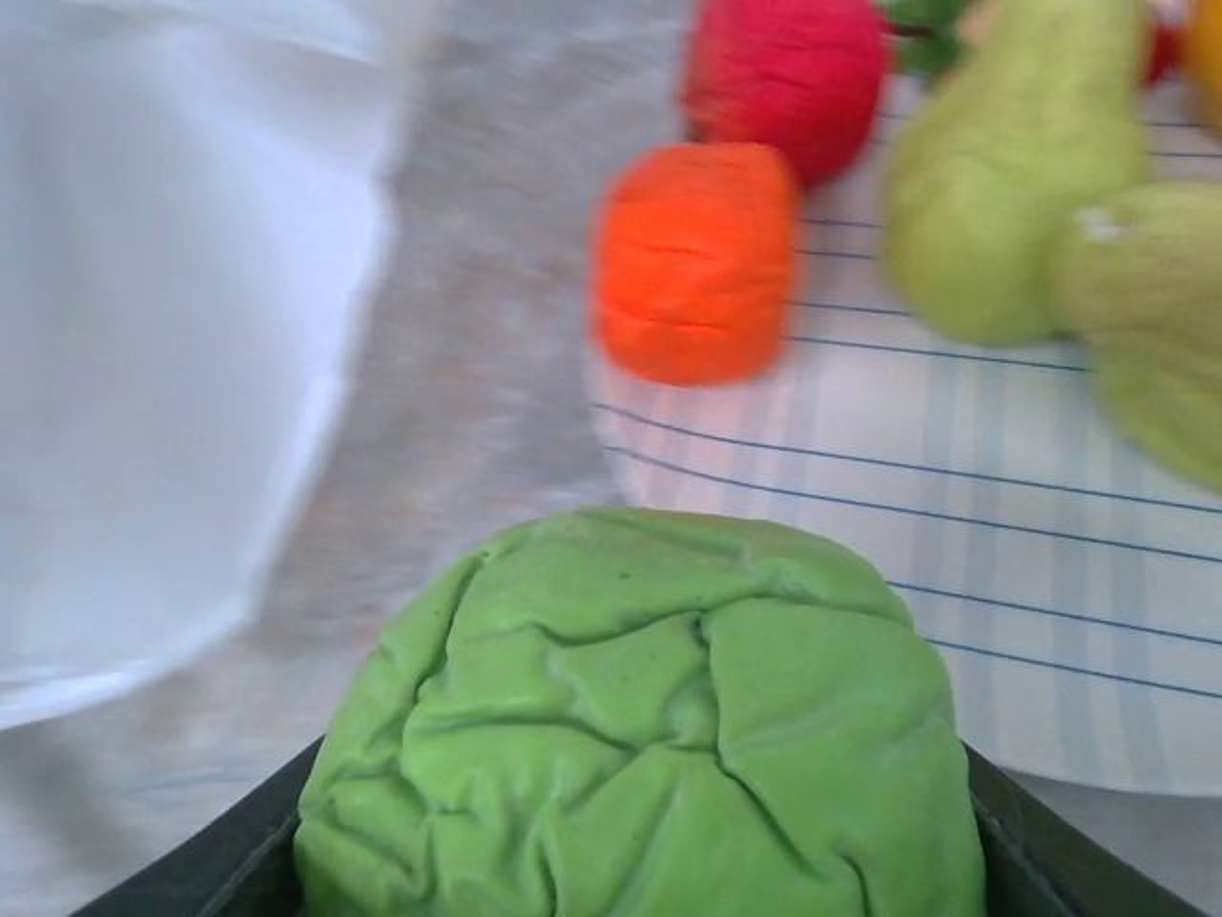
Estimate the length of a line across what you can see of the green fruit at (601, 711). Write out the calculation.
Physical size ≈ 6.2 cm
Edges: (337, 711), (953, 711)
Size in the image = 953 − 337 = 616 px
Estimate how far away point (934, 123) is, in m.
0.178
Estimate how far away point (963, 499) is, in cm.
18.7
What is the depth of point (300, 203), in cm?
28.2
